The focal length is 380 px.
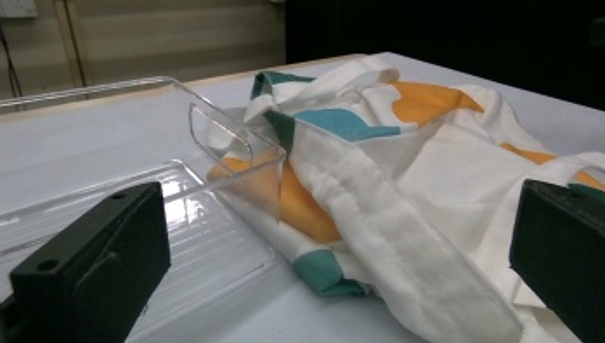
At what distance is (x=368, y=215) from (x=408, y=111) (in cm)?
13.8

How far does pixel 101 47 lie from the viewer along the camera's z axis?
143.0cm

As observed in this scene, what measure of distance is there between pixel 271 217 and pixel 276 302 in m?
0.048

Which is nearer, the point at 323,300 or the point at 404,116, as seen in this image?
the point at 323,300

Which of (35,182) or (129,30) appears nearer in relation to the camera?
(35,182)

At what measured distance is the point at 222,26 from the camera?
176.9 centimetres

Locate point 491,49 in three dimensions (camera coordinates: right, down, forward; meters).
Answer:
(0.469, -0.304, 0.931)

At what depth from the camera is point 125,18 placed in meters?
1.449

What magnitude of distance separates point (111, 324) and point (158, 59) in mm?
1732

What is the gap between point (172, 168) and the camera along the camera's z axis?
1.068 feet

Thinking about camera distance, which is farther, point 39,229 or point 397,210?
point 39,229

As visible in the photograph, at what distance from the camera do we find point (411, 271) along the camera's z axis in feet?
0.596

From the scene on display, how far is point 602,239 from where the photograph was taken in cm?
6.7

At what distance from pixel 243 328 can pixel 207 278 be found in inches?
1.42

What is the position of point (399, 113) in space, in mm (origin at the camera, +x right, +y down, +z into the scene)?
(77, -46, 300)

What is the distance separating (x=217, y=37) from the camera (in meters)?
1.774

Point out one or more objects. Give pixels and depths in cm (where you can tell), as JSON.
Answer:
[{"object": "cloth", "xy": [420, 181], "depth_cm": 26.0}, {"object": "tray", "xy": [221, 132]}]

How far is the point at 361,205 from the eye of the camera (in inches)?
8.08
